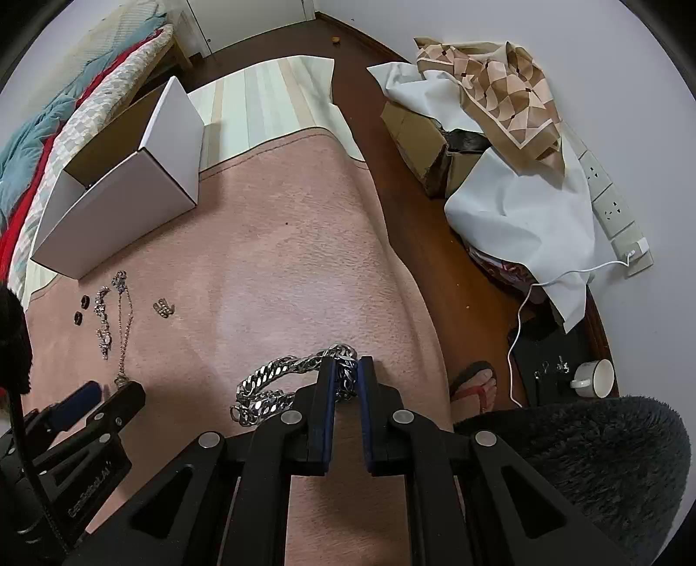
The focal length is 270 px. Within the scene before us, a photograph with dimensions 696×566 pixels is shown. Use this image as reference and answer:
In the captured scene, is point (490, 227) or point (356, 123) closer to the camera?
point (490, 227)

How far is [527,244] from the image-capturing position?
40.6 cm

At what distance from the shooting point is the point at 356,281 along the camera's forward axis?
0.14 m

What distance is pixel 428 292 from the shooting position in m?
0.59

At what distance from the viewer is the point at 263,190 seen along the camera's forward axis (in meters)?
0.17

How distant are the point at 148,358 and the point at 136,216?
106mm

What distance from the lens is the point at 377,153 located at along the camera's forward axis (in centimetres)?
72.4

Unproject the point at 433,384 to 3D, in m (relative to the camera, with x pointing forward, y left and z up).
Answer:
(0.136, -0.048, -0.048)

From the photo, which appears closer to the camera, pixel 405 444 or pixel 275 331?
pixel 405 444

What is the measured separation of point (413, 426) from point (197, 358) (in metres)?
0.13

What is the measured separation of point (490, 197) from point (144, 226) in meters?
0.58

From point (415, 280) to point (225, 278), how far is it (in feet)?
1.67

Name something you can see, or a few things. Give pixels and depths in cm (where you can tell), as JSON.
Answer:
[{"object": "power strip", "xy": [609, 209]}, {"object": "striped cloth", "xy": [270, 100], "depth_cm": 20.4}, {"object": "thick silver chain bracelet", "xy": [279, 383]}, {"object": "cup", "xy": [594, 379]}]

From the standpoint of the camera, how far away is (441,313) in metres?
0.57

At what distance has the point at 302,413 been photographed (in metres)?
0.08

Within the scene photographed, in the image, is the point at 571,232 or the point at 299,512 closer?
the point at 299,512

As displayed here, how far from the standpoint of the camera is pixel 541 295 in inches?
17.53

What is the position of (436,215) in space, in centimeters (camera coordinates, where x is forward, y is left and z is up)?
(64.3, -23.1, 20.6)
